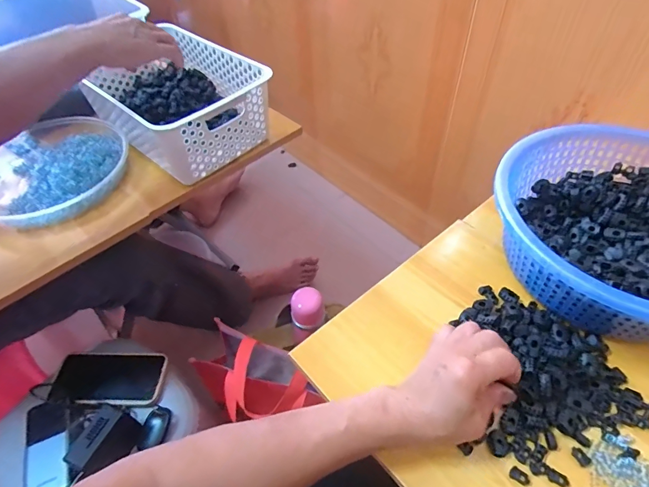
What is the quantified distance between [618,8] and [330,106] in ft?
2.406

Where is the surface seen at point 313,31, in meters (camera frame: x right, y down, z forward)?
(-0.029, -0.541, 1.017)

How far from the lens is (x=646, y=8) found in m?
0.514

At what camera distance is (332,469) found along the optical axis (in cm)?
31.4

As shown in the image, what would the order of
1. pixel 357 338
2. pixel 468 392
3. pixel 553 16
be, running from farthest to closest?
1. pixel 553 16
2. pixel 357 338
3. pixel 468 392

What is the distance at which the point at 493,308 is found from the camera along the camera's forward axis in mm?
444

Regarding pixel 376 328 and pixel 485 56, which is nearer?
pixel 376 328

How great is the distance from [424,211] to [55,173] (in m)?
0.808

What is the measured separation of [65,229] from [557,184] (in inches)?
26.33

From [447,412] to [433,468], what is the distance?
0.258ft

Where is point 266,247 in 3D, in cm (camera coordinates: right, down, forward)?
(-19.1, 1.4, 132.5)

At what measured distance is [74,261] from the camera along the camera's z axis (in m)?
0.523

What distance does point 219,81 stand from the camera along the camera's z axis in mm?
691

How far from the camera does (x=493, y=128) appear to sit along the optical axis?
2.560 ft

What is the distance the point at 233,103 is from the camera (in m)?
0.560

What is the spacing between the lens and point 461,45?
0.736 meters

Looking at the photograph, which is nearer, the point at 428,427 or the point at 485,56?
the point at 428,427

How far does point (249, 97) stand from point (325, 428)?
1.501 feet

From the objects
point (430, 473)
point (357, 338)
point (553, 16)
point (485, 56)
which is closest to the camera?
point (430, 473)

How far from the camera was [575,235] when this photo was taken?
0.500m

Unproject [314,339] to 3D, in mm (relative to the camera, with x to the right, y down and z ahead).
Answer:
(-11, 106, 437)

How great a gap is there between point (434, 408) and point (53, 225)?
0.539 metres

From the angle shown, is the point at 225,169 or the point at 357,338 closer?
the point at 357,338
